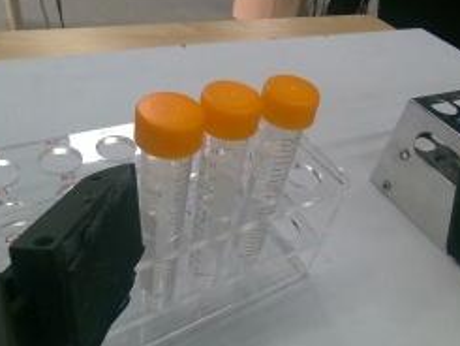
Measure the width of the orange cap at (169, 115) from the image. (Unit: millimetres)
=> 19 mm.
